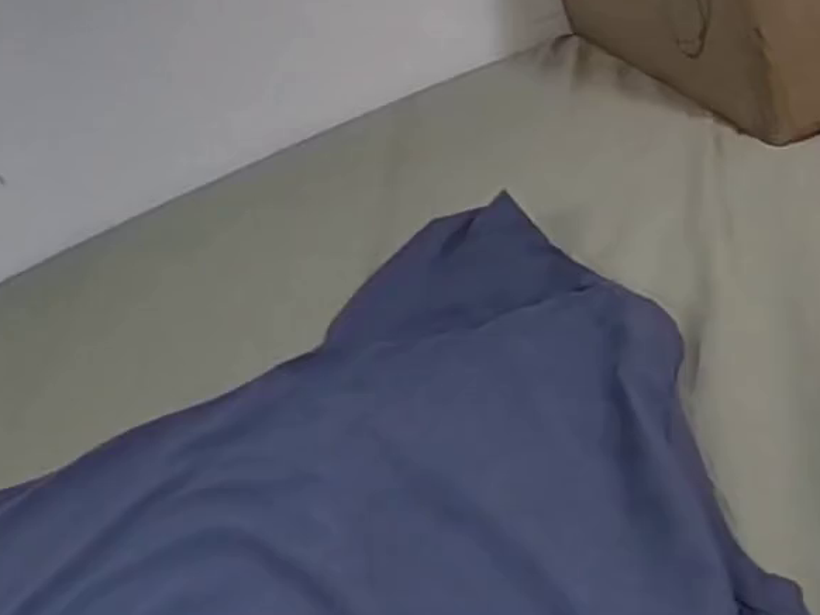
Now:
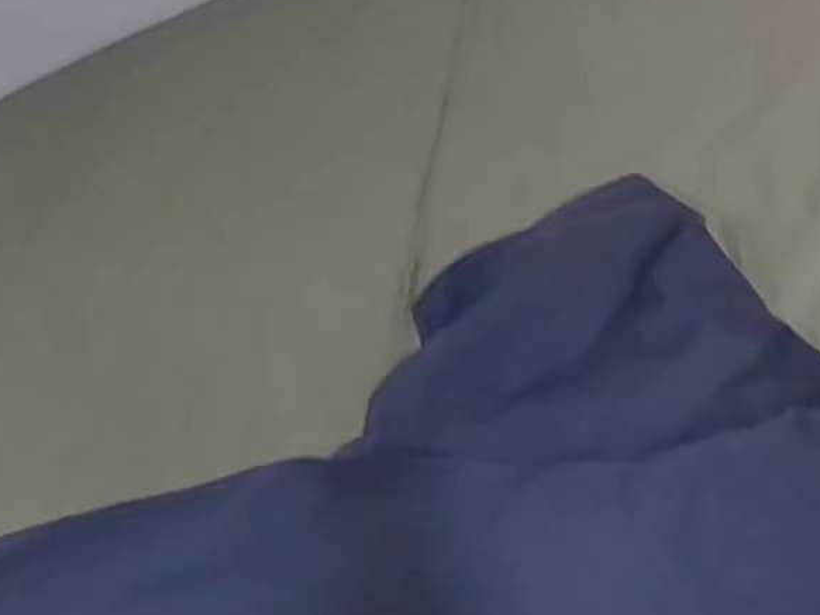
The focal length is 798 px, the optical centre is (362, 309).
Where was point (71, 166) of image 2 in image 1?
[73, 333]
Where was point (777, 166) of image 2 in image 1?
[639, 260]
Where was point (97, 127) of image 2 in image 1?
[92, 301]
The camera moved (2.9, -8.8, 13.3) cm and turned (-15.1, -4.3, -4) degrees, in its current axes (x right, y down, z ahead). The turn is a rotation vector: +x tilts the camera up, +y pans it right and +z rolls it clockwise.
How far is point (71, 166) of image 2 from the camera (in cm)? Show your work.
Match in image 1: (73, 333)
Lens distortion: too large to triangulate
Depth ≈ 75.8 cm
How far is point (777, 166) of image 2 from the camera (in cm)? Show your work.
Match in image 1: (639, 260)
Lens distortion: too large to triangulate
Depth ≈ 39.5 cm
